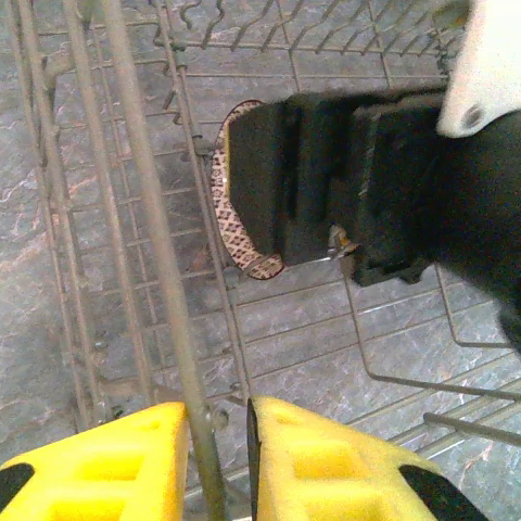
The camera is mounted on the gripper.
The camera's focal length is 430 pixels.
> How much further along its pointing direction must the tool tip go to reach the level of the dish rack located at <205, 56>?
Approx. 0.355 m.
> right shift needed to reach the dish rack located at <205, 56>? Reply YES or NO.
NO
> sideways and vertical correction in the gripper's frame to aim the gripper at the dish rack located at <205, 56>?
Left by 0.014 m / up by 0.071 m.
